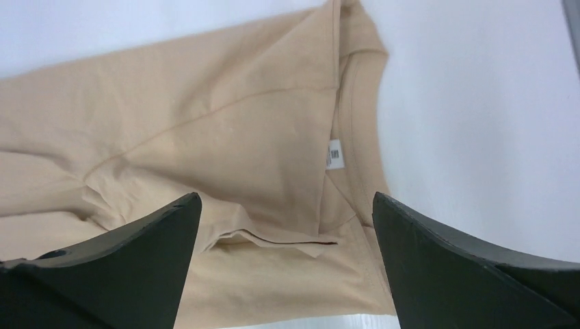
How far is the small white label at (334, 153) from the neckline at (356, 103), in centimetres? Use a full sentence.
The real-world distance between the small white label at (334, 153) and the neckline at (356, 103) is approximately 4.7 centimetres.
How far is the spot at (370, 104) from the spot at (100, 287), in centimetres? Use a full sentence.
The real-world distance between the spot at (370, 104) and the spot at (100, 287) is approximately 22.9 centimetres.
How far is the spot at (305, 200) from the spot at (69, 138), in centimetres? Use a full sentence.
The real-world distance between the spot at (305, 200) and the spot at (69, 138) is approximately 22.0 centimetres.
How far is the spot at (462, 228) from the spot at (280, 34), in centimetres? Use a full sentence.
The real-world distance between the spot at (462, 228) and the spot at (280, 34) is approximately 22.5 centimetres.
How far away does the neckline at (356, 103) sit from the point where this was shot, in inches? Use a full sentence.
From the lens, the neckline at (356, 103) is about 9.9 inches away.
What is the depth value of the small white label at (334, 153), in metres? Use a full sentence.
The distance from the camera to the small white label at (334, 153) is 0.250 metres.
